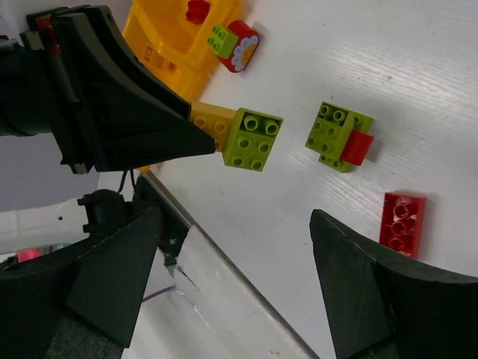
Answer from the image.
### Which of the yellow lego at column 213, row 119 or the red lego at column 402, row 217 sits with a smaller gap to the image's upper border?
The yellow lego.

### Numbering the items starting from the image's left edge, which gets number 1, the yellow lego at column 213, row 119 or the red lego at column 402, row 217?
The yellow lego.

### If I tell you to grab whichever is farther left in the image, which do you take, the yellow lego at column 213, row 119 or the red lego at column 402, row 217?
The yellow lego.

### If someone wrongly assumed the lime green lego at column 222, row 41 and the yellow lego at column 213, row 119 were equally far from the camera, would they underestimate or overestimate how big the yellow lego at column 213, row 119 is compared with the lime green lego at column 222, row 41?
Overestimate.

